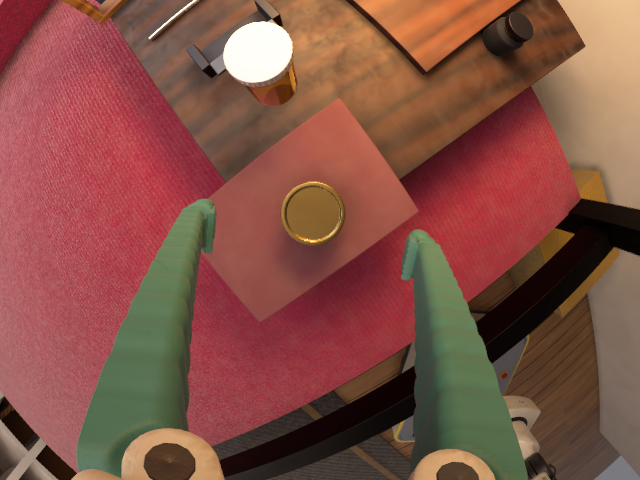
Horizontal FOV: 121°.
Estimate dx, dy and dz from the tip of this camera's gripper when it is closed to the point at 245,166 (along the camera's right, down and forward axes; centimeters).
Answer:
(-10.3, -10.7, 13.7)

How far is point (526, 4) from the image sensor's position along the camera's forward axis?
1.204 feet

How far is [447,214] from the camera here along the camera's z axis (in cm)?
59.0

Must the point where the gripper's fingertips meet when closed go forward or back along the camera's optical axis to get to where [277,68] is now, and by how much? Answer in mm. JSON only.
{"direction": "back", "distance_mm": 21}

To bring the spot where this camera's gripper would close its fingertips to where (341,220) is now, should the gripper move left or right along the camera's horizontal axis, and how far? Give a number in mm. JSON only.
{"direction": "right", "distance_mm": 36}

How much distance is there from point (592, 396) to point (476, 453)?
3.03 meters

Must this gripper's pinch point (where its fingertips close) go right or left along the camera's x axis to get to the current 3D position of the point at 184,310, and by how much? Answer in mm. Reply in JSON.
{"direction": "left", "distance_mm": 40}

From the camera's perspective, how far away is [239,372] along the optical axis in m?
0.67

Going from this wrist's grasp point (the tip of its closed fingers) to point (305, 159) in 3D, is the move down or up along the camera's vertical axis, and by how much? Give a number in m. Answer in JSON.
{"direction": "up", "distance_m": 0.108}

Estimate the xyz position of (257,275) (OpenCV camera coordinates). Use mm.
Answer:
(-94, 53, 447)

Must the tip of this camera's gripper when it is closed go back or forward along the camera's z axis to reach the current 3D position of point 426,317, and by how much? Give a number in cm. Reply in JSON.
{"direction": "back", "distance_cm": 16.2}

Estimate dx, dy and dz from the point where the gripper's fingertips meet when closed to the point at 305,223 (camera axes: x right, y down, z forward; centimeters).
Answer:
(-0.9, -1.7, 7.6)

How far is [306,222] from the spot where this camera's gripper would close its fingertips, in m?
0.08

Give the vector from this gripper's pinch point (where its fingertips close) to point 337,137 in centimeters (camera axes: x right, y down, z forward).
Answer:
(3.4, -13.8, 10.1)

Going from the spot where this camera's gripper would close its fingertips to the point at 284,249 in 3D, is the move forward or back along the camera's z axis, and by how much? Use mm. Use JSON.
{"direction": "forward", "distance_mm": 135}

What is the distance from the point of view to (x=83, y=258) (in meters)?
0.60

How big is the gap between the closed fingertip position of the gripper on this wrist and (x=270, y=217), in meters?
0.14

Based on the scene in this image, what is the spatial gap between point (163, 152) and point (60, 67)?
0.44m

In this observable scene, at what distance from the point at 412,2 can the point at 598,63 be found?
79.6cm

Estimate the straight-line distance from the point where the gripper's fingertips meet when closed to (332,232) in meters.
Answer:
0.08
